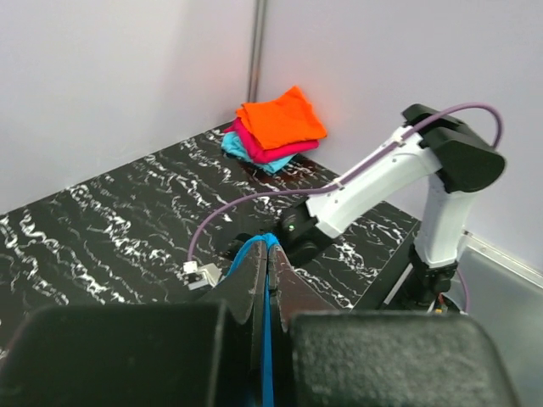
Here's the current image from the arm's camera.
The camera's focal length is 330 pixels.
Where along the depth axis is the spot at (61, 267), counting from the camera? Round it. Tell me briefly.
Around 65 centimeters.
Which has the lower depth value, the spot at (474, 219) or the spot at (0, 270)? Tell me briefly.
The closer one is the spot at (0, 270).
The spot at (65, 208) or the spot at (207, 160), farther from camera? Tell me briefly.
It would be the spot at (207, 160).
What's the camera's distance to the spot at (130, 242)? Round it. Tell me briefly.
The camera is 72 centimeters from the spot at (130, 242).
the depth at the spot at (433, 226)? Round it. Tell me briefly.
It's about 54 centimeters away.
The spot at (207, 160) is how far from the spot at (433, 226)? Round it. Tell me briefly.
66 centimeters
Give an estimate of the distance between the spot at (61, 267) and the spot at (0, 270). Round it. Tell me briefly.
10 centimeters
